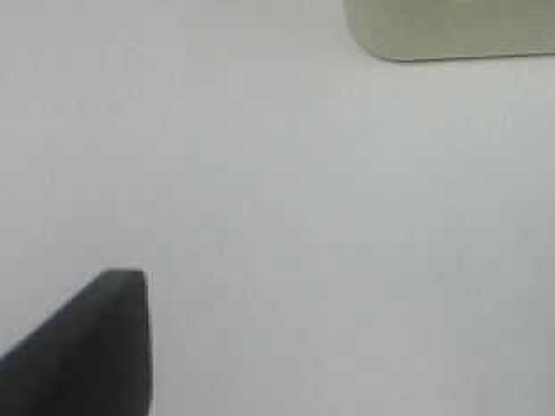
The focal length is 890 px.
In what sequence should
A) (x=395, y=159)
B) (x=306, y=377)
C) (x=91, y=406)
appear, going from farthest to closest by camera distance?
1. (x=395, y=159)
2. (x=306, y=377)
3. (x=91, y=406)

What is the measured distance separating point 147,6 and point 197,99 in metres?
0.08

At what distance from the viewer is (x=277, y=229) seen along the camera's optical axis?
0.41m

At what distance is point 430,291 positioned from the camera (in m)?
0.39

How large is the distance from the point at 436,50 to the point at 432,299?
134 millimetres

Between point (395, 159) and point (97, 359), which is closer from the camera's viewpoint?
point (97, 359)

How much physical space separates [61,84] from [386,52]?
0.17 meters

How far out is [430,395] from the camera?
364 millimetres

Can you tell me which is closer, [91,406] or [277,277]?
[91,406]

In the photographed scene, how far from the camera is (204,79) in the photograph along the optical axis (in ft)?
1.53

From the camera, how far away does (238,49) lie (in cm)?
47.6

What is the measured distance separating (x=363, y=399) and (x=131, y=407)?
0.26 metres

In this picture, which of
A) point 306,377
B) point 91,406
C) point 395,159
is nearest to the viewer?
point 91,406

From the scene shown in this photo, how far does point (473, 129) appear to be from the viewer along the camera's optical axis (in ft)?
1.42

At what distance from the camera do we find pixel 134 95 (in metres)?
0.46

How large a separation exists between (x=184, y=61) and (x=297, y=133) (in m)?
0.08

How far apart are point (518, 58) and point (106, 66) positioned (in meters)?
0.22

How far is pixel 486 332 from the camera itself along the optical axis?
37.5cm

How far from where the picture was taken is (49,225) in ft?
1.40

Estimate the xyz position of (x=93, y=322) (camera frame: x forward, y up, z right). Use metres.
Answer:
(0.103, -0.012, -0.020)

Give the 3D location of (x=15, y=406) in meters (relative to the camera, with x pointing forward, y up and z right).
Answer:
(0.088, -0.018, -0.024)

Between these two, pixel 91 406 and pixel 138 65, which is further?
pixel 138 65

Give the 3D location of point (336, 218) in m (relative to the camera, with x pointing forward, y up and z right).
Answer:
(0.412, -0.005, 0.027)
